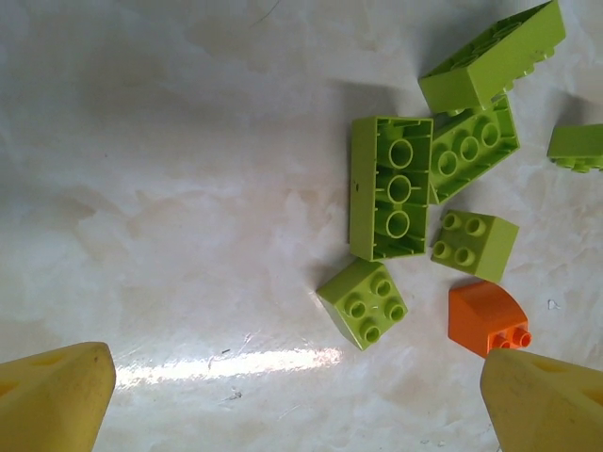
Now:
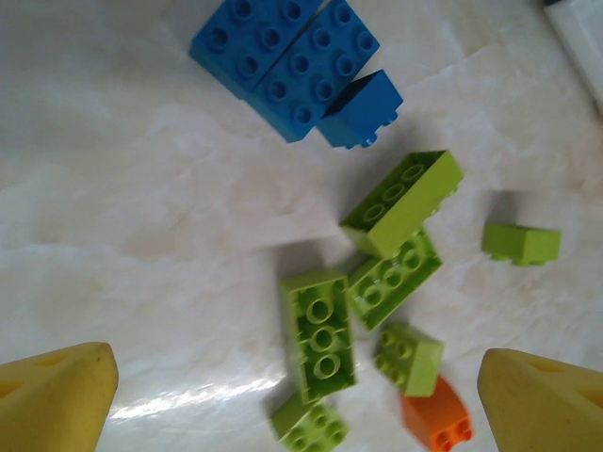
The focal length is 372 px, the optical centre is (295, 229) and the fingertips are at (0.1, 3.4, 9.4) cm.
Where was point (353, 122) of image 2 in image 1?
out of view
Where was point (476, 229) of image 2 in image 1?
[545, 131]
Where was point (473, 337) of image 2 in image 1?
[526, 252]
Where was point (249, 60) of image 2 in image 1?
out of view
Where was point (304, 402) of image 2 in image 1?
[370, 259]
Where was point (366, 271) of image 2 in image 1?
[445, 130]
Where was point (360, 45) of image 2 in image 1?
out of view
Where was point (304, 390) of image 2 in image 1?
[372, 244]
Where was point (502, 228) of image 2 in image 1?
[576, 127]
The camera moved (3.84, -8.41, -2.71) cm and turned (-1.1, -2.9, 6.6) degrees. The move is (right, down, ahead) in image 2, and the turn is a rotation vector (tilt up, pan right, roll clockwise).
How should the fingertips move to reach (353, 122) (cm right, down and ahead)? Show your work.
In image 1: out of view, so can't triangulate
Estimated depth ≈ 17.0 cm
Right of the camera = (x - centre x) × depth / focal length = (353 - 295) × 17.0 / 372 = 2.7 cm
Down from the camera = (y - centre y) × depth / focal length = (122 - 229) × 17.0 / 372 = -4.9 cm
Offset = (right, down, depth) - fingertips = (2.7, -4.9, 17.0) - (0.1, 3.4, 9.4) = (2.6, -8.3, 7.6) cm
Would closing now pinch that exact spot? no
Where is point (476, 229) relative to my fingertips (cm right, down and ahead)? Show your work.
In image 1: (545, 131)
Lens distortion: small
With the camera's turn undone = (545, 131) rotated by (1.1, 2.9, -6.6) degrees = (561, 89)
Parallax in y = 89 - 229 = -140 px
Pixels from centre = 89 - 229 = -140 px
Depth = (focal length × move down - pixels from centre × move ahead) / parallax = (372 × (-8.41) - (-140) × (-2.71)) / (-140) = (-3128.52 - 379.4) / (-140) = -3507.92 / (-140) = 25.1 cm
Right of the camera = (x - centre x) × depth / focal length = (476 - 295) × 25.1 / 372 = 12.2 cm
Down from the camera = (y - centre y) × depth / focal length = (229 - 229) × 25.1 / 372 = 0.0 cm
Offset = (right, down, depth) - fingertips = (12.2, 0.0, 25.1) - (0.1, 3.4, 9.4) = (12.1, -3.4, 15.7) cm
Would closing now pinch that exact spot? no
